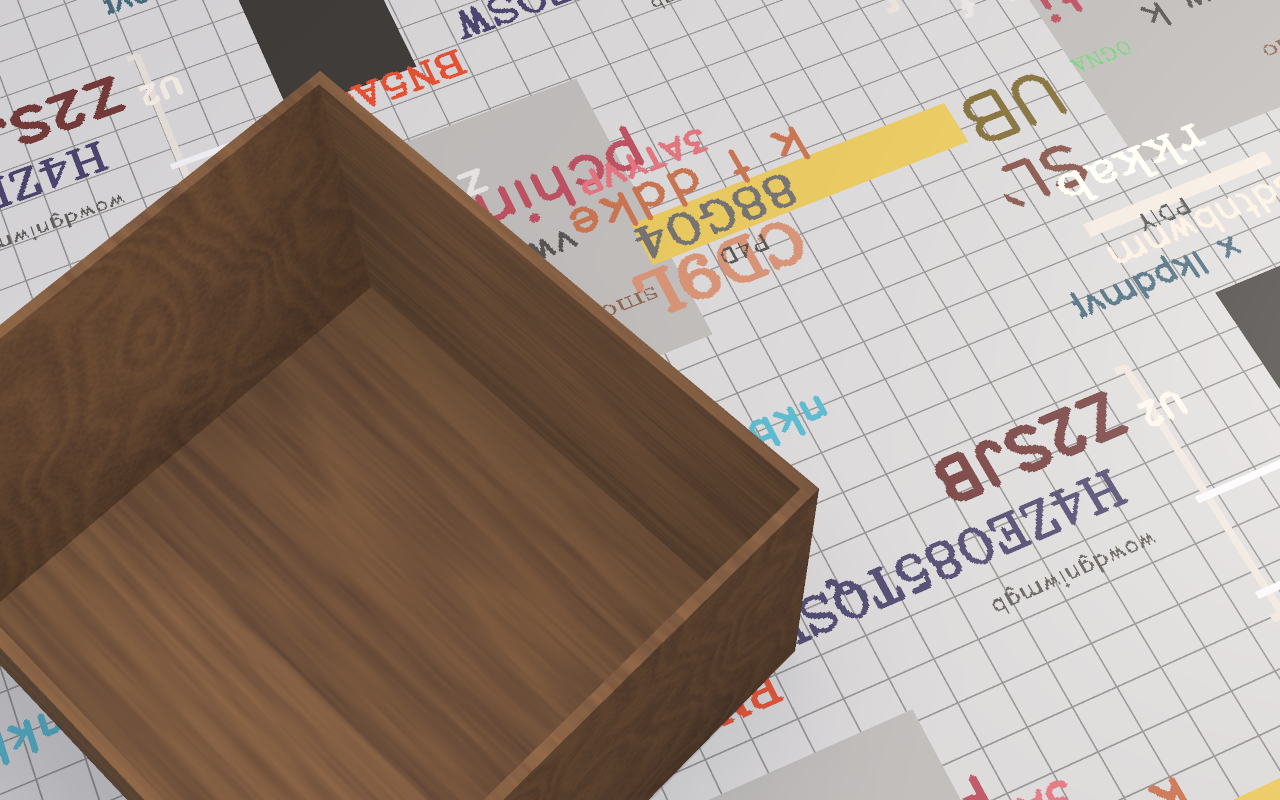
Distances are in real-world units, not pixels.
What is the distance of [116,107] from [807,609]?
8.41 inches

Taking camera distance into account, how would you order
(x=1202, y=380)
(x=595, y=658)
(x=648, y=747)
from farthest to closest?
(x=1202, y=380), (x=595, y=658), (x=648, y=747)

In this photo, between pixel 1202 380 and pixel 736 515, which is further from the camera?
pixel 1202 380

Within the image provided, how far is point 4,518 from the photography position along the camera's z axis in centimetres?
42.6

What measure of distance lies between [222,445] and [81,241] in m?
0.069

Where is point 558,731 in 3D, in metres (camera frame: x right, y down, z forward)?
(-0.014, 0.056, 0.348)

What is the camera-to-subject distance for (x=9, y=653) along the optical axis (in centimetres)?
35.6

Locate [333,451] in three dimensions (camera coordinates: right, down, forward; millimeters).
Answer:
(-69, 12, 462)

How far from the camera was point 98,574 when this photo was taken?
0.449m

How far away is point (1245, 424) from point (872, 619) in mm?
98

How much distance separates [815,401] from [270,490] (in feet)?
0.408

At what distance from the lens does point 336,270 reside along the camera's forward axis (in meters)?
0.465

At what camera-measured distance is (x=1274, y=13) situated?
518mm

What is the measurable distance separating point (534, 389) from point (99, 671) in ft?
0.363

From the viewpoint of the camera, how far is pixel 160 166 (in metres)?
0.502

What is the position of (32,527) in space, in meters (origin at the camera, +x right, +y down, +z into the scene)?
(-0.129, 0.027, 0.437)

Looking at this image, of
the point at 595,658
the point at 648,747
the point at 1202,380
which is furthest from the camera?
the point at 1202,380

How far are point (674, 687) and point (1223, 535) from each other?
5.63 inches

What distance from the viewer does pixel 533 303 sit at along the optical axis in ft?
1.333

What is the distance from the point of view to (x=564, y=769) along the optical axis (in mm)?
360

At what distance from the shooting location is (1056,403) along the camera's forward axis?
468 millimetres

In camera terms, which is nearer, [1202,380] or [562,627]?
[562,627]
